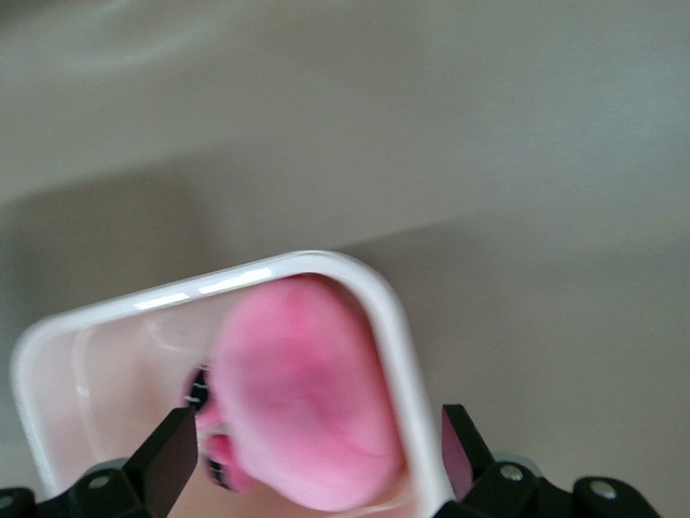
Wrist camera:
the surface at (295, 465) observed depth (metres): 0.29
greater camera distance (the surface at (603, 330), the surface at (24, 30)): surface at (24, 30)
the surface at (101, 93) distance from lens (metres): 0.45
the surface at (623, 428) z distance from camera (metres): 0.38
the surface at (411, 152) depth estimate (metres): 0.39
distance the surface at (24, 30) to the surface at (127, 353) (metres): 0.37
the surface at (295, 465) → the surface at (411, 152) length (metres): 0.28
depth reading for the surface at (127, 353) (metres): 0.44
